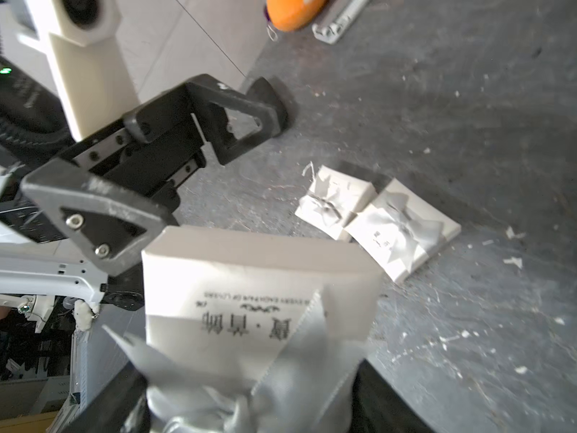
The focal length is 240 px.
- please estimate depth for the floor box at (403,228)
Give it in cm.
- Looks like 25.9 cm.
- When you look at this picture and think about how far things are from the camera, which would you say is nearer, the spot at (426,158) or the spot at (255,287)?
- The spot at (255,287) is in front.
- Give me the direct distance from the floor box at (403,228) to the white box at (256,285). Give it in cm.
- It's about 22.4 cm.
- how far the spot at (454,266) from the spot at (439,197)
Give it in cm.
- approx 6.9 cm
